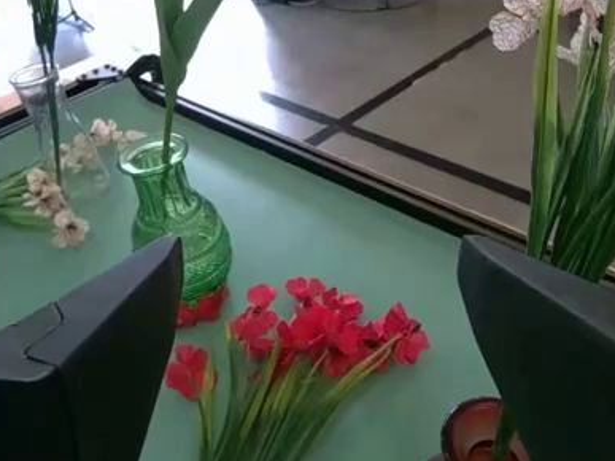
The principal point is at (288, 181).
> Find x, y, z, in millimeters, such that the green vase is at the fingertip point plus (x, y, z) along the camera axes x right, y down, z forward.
(-87, 7, 257)
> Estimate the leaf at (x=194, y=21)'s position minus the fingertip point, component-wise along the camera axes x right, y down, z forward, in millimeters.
(-58, -98, 159)
